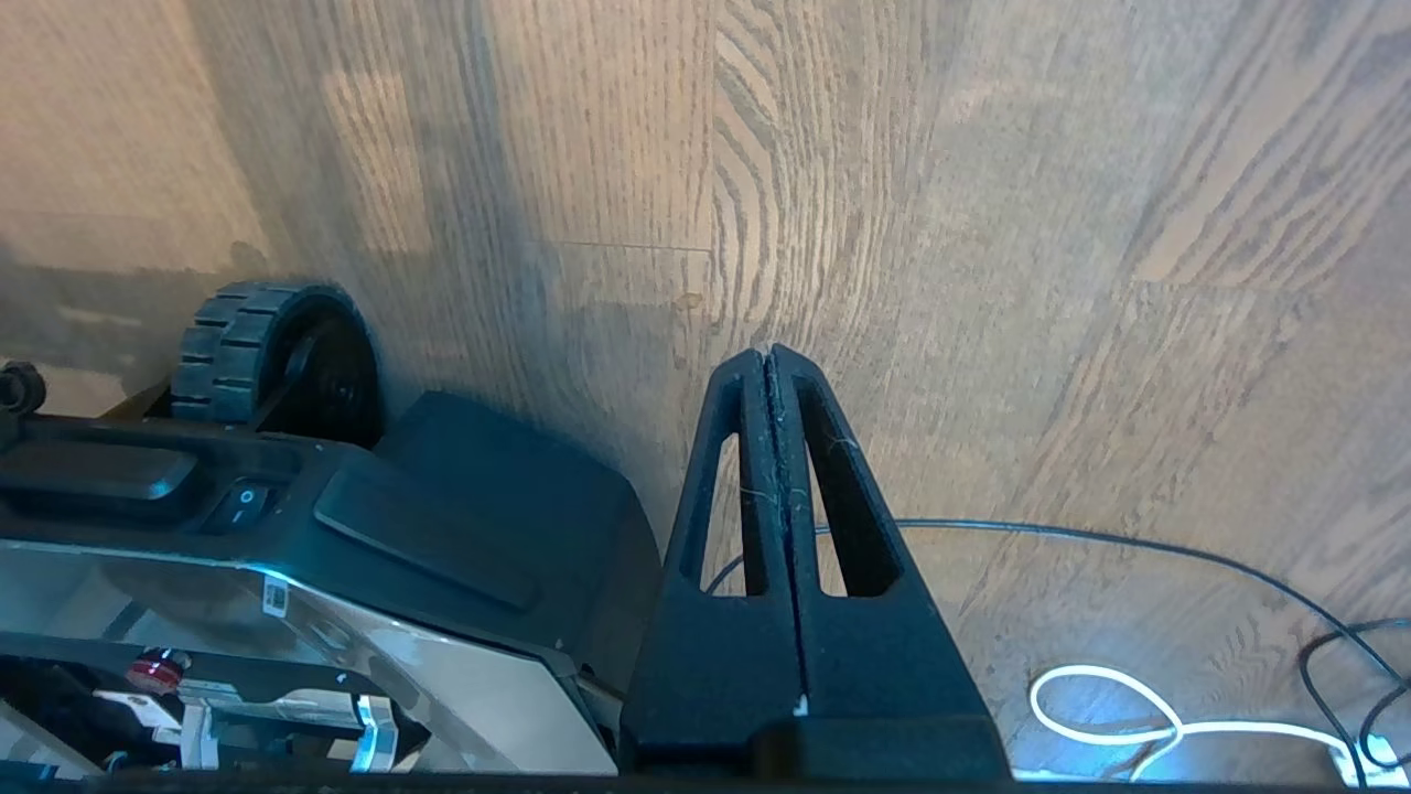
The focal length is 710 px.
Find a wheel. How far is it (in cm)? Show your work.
Location: (277, 371)
Endpoints: (182, 342), (375, 368)
Size in the image = √((375 − 182)² + (368 − 342)²) = 195 px
Real size ≈ 12.4 cm
Distance = focal length × real size / size in the image = 710 × 12.4 / 195 = 45.1 cm
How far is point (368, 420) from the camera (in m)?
0.536
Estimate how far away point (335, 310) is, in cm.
48.6
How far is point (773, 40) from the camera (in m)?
0.366
